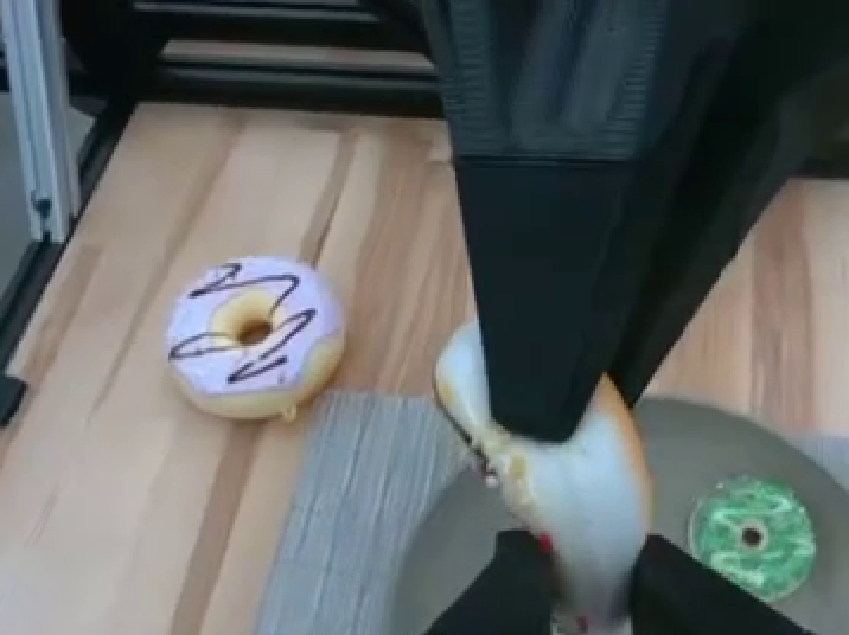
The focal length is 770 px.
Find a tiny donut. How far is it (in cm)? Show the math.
Pixel: (257, 318)
Edge pixels: (167, 337), (345, 337)
Size in the image = 345 - 167 = 178 px
True size ≈ 8.0 cm
Distance = focal length * true size / size in the image = 770 * 8.0 / 178 = 34.6 cm
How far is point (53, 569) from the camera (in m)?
0.333
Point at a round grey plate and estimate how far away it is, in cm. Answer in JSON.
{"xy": [705, 446], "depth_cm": 32.5}
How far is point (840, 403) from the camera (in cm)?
35.0
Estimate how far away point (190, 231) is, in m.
0.413
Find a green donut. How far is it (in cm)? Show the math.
Pixel: (752, 541)
Edge pixels: (702, 497), (810, 566)
Size in the image = sqrt((810 - 702)^2 + (566 - 497)^2) = 128 px
True size ≈ 4.8 cm
Distance = focal length * true size / size in the image = 770 * 4.8 / 128 = 28.9 cm
